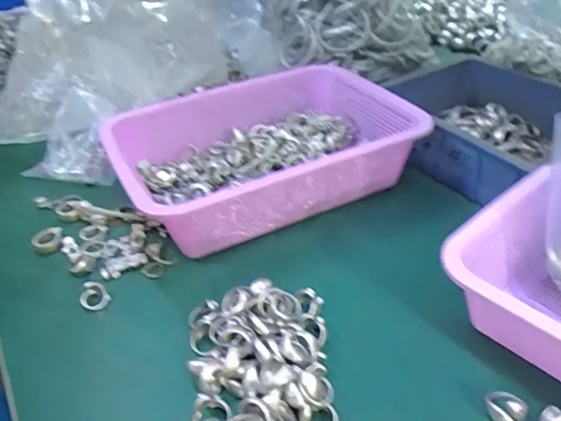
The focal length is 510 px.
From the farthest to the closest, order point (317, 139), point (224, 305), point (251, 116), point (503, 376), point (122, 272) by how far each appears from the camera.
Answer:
point (251, 116) > point (317, 139) > point (122, 272) > point (224, 305) > point (503, 376)

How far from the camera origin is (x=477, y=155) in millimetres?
501

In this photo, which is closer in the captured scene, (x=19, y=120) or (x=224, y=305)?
(x=224, y=305)

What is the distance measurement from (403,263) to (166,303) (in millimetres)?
218

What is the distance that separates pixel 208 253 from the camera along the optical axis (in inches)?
18.86

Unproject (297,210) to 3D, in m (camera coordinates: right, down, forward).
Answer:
(0.017, 0.000, 0.505)

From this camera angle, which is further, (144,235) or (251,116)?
(251,116)

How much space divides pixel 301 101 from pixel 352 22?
0.418 ft

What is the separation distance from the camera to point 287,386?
0.328 m

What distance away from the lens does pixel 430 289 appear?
1.485 feet

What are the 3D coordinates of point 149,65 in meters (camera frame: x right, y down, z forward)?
(-0.179, -0.200, 0.701)

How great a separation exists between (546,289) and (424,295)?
0.099 meters

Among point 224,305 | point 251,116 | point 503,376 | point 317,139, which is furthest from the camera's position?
point 251,116

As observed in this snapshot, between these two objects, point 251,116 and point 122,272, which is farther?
point 251,116

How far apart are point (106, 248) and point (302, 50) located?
38.2 cm

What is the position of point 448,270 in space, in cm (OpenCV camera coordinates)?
(11.6, 4.1, 34.9)

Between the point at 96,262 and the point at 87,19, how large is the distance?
0.299 meters

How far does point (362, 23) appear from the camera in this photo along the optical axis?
682 millimetres

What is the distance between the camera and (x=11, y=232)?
537 millimetres

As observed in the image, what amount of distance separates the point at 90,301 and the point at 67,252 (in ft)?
0.266

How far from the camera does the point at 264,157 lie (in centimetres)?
54.1

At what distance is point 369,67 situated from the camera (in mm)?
701

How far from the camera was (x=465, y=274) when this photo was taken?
0.343 meters
